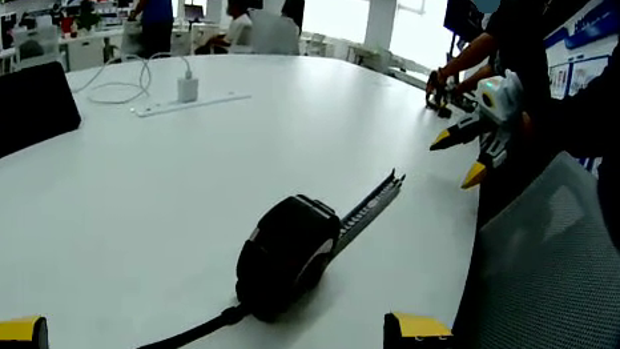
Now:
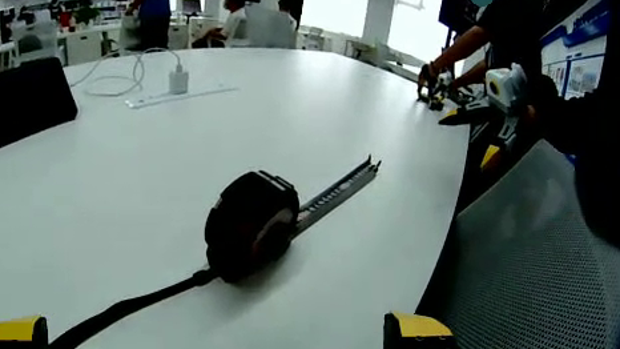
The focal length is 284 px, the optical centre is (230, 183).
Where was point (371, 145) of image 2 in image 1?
[388, 157]
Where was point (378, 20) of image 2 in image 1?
[380, 26]
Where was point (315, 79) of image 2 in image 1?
[326, 87]
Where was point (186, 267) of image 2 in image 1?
[213, 301]
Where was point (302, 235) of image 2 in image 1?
[335, 260]
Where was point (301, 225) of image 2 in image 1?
[335, 250]
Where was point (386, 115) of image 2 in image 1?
[399, 124]
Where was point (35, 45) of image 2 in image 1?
[36, 51]
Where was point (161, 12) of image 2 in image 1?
[164, 18]
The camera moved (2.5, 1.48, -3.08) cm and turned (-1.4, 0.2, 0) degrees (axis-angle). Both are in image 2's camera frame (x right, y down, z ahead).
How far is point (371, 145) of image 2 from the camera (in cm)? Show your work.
In image 1: (388, 157)
Lens distortion: too large to triangulate
Estimated depth ≈ 51.5 cm
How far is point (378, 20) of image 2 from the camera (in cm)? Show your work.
In image 1: (380, 26)
Lens distortion: too large to triangulate
Estimated depth ≈ 444.1 cm
